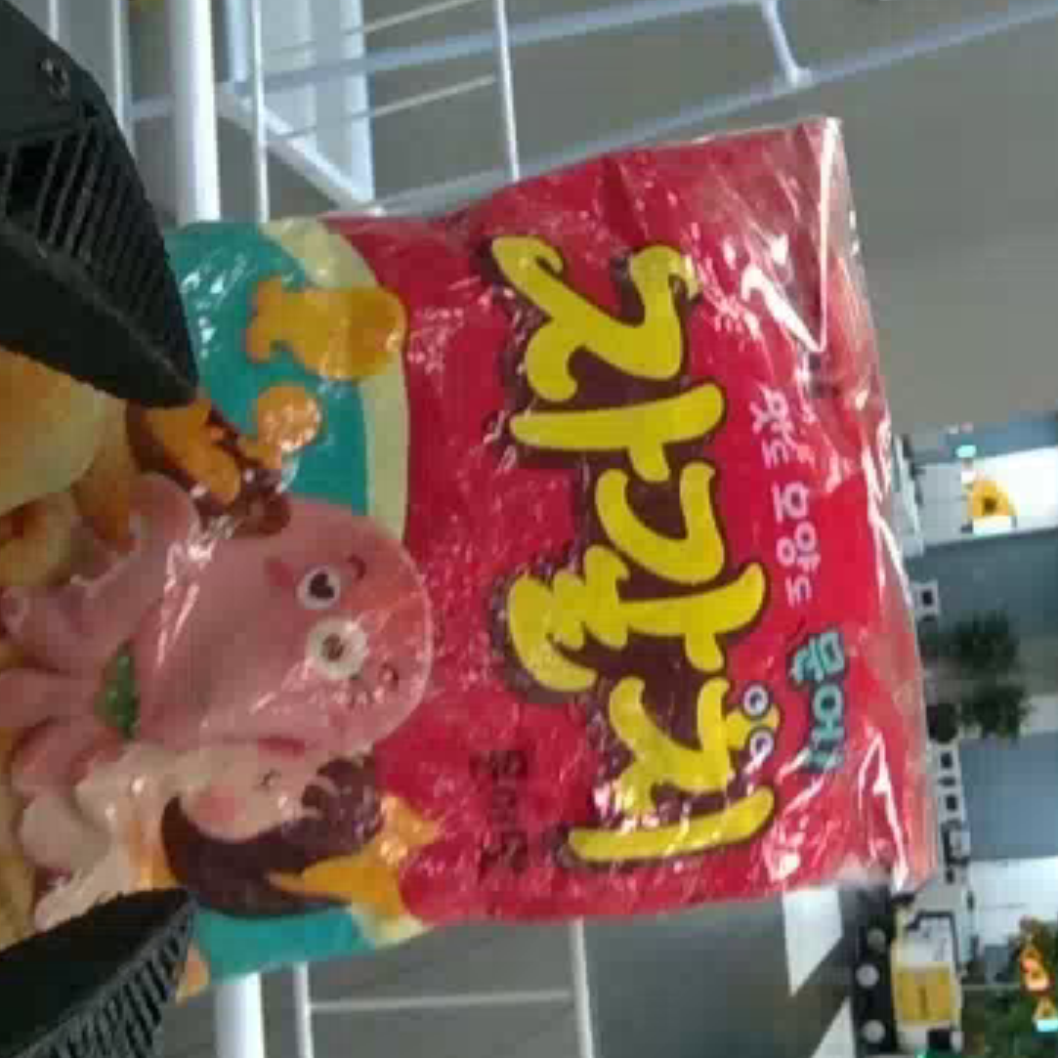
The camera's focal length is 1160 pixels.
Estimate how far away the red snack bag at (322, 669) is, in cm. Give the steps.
Actual size ≈ 14.0 cm
Edges: (273, 227), (353, 947)
Apparent size = √((353 − 273)² + (947 − 227)²) = 724 px
Depth = focal length × actual size / apparent size = 1160 × 14.0 / 724 = 22.4 cm
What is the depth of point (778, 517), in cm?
23.3
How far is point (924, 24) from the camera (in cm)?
132.3
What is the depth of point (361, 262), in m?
0.213
